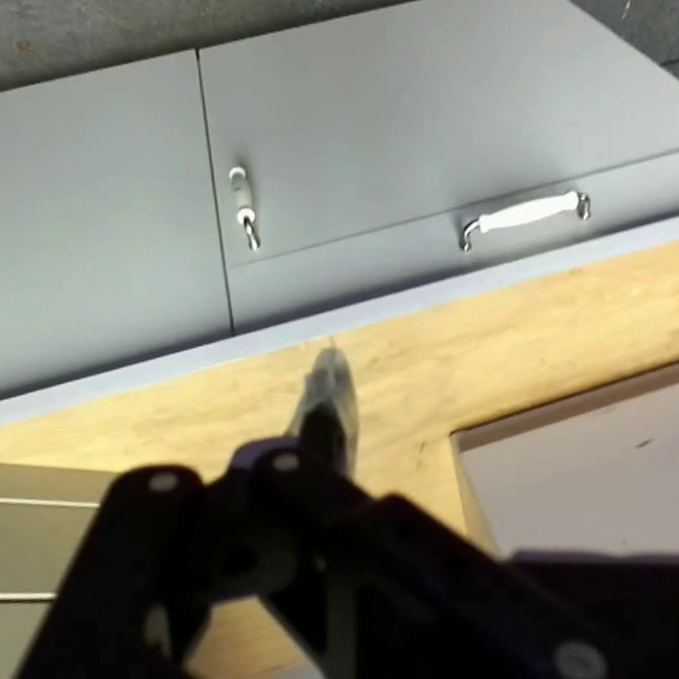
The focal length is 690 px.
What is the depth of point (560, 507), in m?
0.628
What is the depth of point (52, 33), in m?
1.195
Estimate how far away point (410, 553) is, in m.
0.086
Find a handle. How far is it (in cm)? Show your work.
Position in the image: (535, 210)
Opposite edges: (462, 235), (589, 202)
Span in pixels = sqrt((589 - 462)^2 + (235 - 202)^2) = 131 px
True span: about 13.4 cm
Distance from the camera = focal length * true span / span in pixels = 690 * 13.4 / 131 = 70.6 cm
